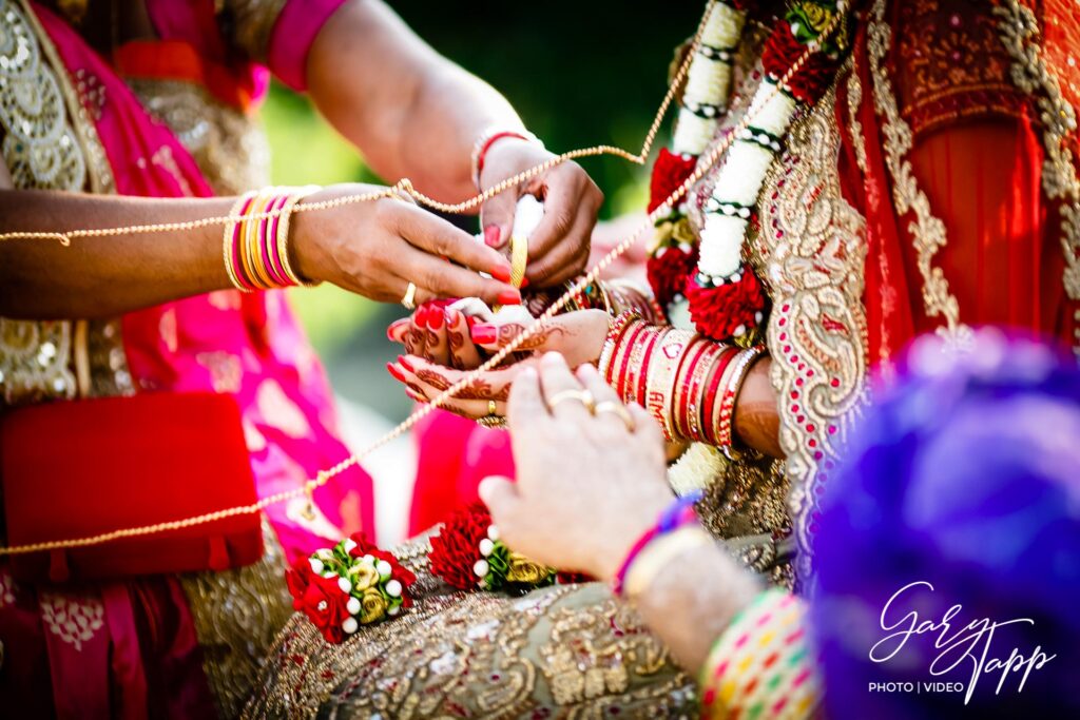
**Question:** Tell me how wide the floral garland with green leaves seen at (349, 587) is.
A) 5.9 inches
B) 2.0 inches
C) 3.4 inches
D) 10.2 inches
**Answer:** C

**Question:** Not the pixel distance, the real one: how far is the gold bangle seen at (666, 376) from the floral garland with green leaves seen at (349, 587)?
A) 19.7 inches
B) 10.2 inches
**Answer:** B

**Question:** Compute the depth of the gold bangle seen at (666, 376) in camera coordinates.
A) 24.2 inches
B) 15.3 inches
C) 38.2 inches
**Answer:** C

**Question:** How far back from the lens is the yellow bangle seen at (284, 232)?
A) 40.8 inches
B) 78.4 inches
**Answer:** A

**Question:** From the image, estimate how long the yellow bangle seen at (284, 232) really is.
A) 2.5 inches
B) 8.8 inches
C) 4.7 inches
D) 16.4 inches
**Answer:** A

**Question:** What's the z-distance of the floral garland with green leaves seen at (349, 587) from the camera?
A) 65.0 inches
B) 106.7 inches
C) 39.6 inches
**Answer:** C

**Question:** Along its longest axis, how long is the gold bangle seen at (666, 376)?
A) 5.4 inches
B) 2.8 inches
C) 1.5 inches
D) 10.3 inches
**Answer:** B

